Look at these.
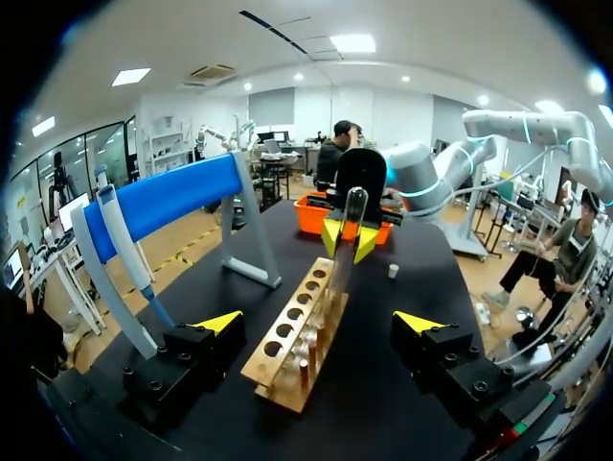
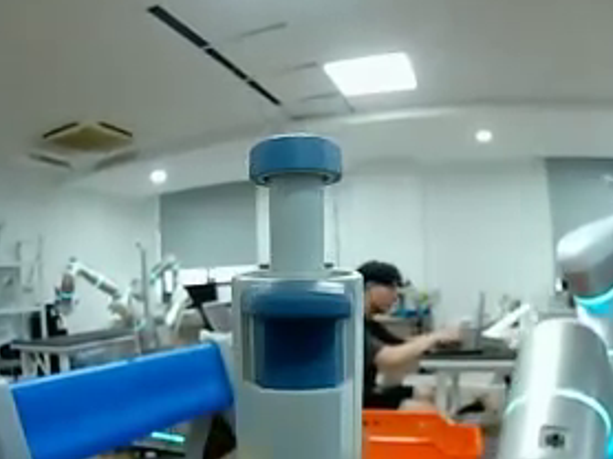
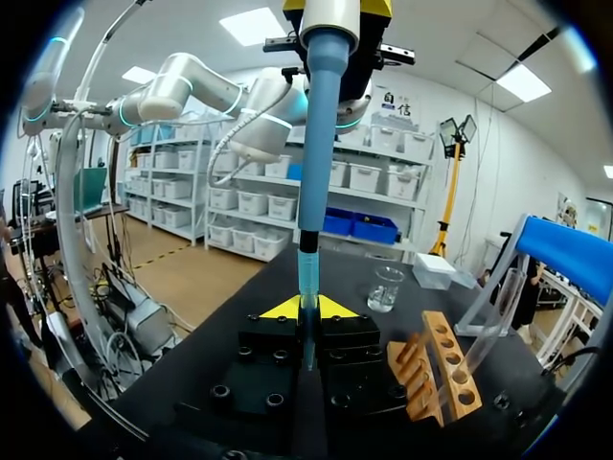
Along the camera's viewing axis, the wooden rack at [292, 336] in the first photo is 22.3 cm out.
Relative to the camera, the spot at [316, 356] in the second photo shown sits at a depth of 8.2 cm.
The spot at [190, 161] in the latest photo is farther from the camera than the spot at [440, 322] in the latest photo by 190.7 cm.
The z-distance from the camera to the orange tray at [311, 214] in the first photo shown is 58.8 cm.
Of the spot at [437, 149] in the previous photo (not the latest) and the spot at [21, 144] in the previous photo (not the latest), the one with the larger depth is the spot at [437, 149] in the previous photo (not the latest).
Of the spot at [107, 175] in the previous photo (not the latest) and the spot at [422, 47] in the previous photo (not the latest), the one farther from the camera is the spot at [107, 175] in the previous photo (not the latest).
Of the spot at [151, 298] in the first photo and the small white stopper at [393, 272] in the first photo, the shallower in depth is the spot at [151, 298] in the first photo.
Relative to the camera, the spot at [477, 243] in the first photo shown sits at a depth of 193.7 cm.
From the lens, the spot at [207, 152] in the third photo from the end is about 442.5 cm away.
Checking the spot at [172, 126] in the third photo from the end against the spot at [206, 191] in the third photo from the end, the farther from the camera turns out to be the spot at [172, 126] in the third photo from the end.
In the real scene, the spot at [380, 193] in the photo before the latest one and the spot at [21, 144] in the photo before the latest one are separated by 403.8 cm, point to point.
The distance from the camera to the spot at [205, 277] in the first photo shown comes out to 42.7 cm.
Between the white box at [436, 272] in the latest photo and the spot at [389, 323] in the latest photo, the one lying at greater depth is the white box at [436, 272] in the latest photo.
